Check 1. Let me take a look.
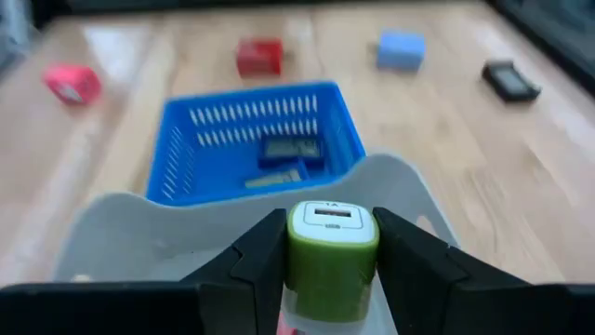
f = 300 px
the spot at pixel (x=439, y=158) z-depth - 28.1 cm
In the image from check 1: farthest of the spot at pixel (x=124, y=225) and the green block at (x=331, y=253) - The spot at pixel (x=124, y=225)
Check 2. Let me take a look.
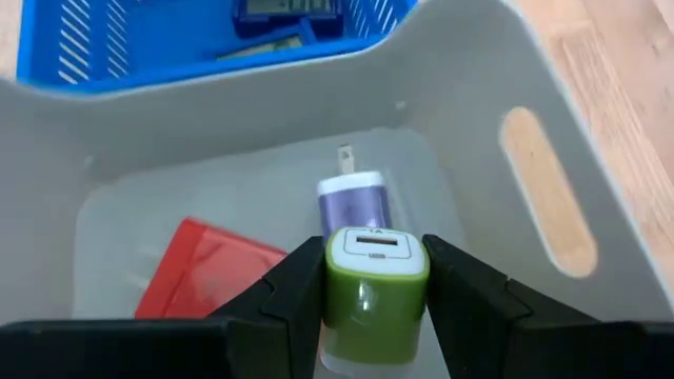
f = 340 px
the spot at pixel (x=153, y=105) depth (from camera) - 12.3 cm
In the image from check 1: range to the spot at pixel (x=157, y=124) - 31.8 cm
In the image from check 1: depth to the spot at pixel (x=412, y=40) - 36.8 cm
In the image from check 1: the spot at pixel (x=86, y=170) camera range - 27.8 cm
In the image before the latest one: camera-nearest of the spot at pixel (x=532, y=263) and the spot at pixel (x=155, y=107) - The spot at pixel (x=532, y=263)
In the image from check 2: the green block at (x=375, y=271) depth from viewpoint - 8.6 cm
